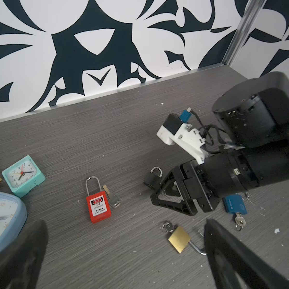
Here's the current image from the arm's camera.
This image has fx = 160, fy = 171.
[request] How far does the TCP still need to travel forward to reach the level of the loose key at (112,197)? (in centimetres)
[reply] 19.1 centimetres ahead.
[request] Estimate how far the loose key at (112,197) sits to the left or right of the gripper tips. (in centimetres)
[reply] Roughly 2.2 centimetres to the left for the loose key at (112,197).
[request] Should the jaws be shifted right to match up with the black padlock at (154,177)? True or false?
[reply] true
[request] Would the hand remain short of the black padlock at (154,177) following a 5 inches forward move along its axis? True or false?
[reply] true
